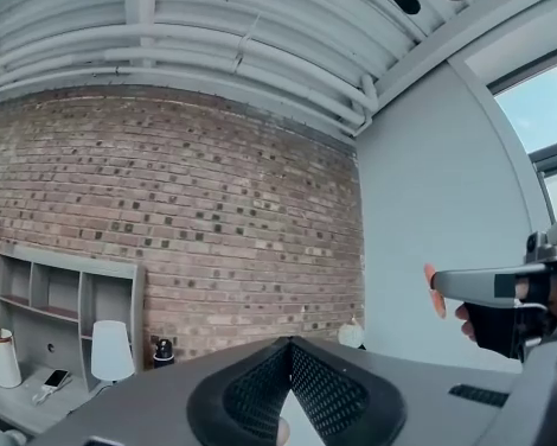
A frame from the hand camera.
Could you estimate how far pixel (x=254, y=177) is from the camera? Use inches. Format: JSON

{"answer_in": 42.3}

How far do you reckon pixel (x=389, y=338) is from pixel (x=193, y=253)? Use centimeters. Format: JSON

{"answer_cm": 130.3}

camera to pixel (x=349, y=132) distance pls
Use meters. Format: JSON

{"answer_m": 1.371}

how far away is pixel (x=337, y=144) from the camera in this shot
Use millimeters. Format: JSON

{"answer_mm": 1490}

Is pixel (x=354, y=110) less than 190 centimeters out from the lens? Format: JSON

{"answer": true}

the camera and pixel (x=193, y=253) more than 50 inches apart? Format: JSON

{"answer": false}

